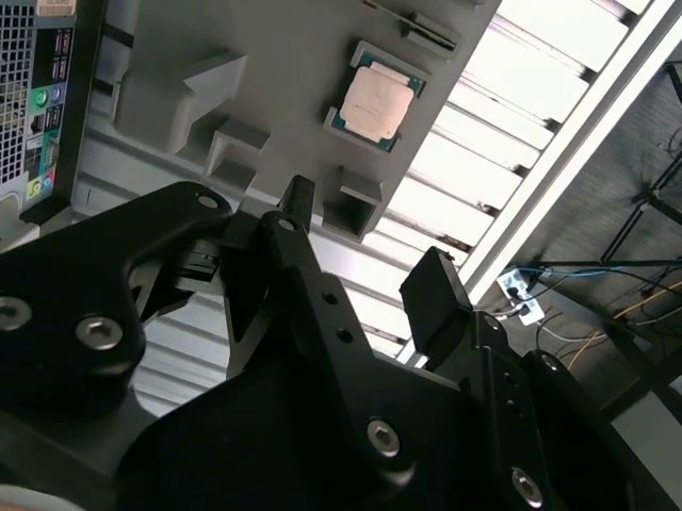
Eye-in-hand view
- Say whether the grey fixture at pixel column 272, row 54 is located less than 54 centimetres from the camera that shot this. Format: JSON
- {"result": true}
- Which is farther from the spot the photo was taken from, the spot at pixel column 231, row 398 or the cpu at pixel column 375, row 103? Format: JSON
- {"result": "cpu at pixel column 375, row 103"}
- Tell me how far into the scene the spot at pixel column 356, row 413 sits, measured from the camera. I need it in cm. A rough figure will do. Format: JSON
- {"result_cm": 6}
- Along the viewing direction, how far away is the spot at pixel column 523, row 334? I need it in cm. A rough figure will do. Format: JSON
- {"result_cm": 147}
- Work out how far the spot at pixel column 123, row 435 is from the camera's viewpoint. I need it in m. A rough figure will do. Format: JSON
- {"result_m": 0.06}
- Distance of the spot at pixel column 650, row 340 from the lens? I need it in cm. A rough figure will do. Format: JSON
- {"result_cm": 143}
